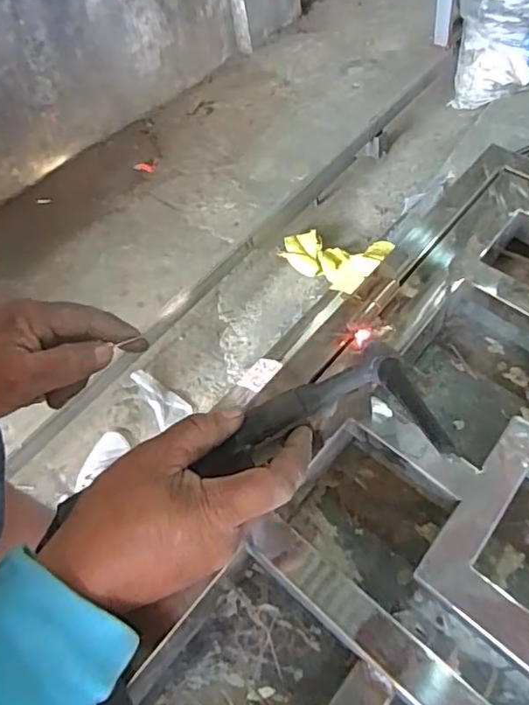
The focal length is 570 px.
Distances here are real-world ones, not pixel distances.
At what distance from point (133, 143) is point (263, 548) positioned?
5.718ft

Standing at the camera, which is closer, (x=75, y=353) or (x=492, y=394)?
(x=75, y=353)

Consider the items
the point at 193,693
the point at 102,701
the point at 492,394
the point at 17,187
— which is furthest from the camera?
the point at 17,187

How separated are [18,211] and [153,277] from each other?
0.521 m

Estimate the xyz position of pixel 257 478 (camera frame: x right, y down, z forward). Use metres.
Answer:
(-0.001, 0.064, 0.323)

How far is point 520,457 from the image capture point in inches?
14.85

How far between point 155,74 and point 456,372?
1.709m

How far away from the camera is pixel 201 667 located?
39.7 centimetres

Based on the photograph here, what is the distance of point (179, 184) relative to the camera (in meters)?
1.685

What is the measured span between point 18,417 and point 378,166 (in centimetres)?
112.7

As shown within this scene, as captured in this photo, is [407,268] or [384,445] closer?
[384,445]

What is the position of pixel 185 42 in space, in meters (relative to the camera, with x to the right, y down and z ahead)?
(-0.251, -1.033, 1.820)

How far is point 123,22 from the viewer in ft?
5.467

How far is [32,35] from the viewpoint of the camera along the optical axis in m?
1.506

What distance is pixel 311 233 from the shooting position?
1447 millimetres

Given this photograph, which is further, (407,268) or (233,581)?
(407,268)

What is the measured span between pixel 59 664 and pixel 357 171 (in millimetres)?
1495

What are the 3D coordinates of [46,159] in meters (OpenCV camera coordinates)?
(-0.626, -0.582, 1.718)

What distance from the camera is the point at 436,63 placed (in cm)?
163.4

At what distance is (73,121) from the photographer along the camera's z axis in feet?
5.607

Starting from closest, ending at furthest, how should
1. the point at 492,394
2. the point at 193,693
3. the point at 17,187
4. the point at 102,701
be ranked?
the point at 102,701 → the point at 193,693 → the point at 492,394 → the point at 17,187

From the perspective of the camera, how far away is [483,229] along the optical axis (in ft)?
1.528

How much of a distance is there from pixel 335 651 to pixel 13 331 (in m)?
0.286
